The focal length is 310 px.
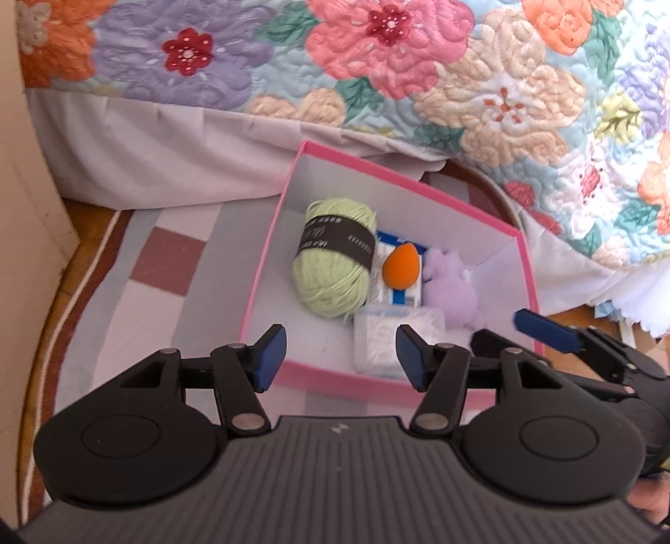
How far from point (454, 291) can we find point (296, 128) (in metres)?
0.25

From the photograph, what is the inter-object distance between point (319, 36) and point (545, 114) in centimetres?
22.6

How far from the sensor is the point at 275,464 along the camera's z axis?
0.156 feet

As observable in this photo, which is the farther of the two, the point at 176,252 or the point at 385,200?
the point at 385,200

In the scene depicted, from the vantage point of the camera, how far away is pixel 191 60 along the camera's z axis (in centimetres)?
20.8

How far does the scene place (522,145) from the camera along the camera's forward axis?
25.7 cm

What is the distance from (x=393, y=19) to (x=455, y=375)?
0.977 feet

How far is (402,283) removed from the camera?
1.040 feet

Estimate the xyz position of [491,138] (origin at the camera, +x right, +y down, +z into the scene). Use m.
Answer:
(0.153, -0.119, 0.268)

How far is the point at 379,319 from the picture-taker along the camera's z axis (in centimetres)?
27.8

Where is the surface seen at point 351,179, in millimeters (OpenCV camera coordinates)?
(14, -80, 310)

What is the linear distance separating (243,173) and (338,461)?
313mm

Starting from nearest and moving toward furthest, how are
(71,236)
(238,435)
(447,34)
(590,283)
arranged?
(238,435), (447,34), (71,236), (590,283)

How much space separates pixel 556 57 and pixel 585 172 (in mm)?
157

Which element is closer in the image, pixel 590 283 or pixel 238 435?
pixel 238 435

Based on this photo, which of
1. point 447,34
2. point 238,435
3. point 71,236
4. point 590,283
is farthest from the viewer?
point 590,283

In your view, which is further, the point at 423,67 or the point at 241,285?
the point at 241,285

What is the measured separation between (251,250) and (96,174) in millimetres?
195

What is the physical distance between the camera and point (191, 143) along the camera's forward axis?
10.50 inches

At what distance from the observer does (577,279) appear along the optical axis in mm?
360

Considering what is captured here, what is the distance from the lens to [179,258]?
29.2 cm

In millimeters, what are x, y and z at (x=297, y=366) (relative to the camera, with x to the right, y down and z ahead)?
(-25, 66, 182)

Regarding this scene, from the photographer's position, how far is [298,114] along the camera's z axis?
29.4cm
